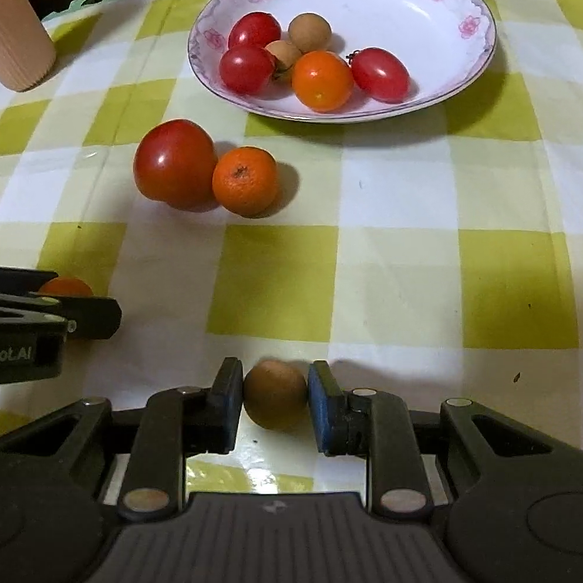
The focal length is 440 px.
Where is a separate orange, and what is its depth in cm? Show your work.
Location: (245, 185)
Opposite edges: (245, 147), (245, 215)
Apparent span = 215 − 147 = 68 px
True span ≈ 3.2 cm
Distance = focal length × true span / apparent span = 440 × 3.2 / 68 = 20.7 cm
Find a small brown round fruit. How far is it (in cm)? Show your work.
Location: (275, 387)
Opposite edges: (275, 360), (275, 429)
Apparent span = 429 − 360 = 69 px
True span ≈ 2.3 cm
Distance = focal length × true span / apparent span = 440 × 2.3 / 69 = 14.7 cm
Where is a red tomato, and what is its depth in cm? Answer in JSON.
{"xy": [174, 162], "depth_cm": 19.7}
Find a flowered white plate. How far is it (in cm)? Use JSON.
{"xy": [398, 3], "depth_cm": 25.1}
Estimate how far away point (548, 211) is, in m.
0.183
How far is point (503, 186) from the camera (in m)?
0.193
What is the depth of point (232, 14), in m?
0.258
